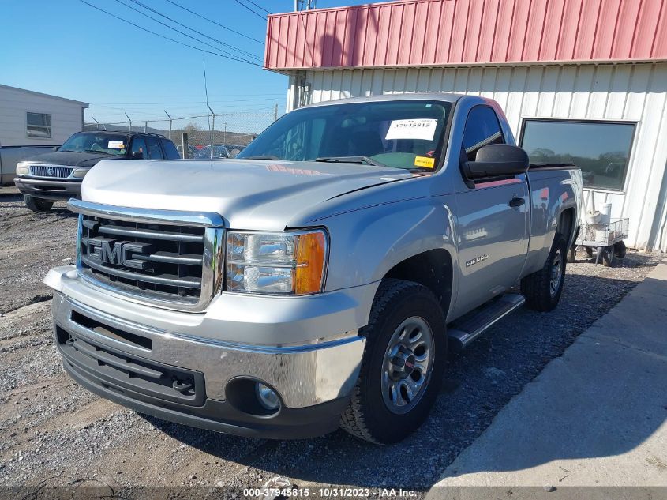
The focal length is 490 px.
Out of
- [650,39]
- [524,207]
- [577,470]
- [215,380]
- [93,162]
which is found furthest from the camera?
[93,162]

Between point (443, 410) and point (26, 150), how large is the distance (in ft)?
46.2

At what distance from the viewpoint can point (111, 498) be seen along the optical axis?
2209mm

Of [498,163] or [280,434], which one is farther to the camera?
[498,163]

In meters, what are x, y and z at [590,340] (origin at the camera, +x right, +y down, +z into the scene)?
(2.23, 0.78, 4.25)

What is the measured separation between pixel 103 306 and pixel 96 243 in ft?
1.18

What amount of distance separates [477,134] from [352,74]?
27.7 feet

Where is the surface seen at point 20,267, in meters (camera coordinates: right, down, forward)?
(-3.94, 0.22, 6.16)

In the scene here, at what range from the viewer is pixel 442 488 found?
232 centimetres

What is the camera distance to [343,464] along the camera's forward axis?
251cm

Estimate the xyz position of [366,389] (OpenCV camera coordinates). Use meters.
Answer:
(0.15, 0.65, 2.27)

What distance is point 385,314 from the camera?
2.32 m

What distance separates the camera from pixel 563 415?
3.01m

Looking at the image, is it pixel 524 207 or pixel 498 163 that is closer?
pixel 498 163

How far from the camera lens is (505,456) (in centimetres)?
257

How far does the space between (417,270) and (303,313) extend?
1093 mm

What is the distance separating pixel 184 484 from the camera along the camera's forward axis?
91.4 inches

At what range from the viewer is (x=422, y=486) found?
7.77 ft

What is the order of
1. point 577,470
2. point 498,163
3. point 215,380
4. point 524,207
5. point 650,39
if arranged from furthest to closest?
1. point 650,39
2. point 524,207
3. point 498,163
4. point 577,470
5. point 215,380

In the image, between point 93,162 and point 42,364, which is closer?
point 42,364

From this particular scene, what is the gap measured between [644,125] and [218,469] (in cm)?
898

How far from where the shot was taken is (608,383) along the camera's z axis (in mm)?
3486

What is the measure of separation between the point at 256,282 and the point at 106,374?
3.01 ft
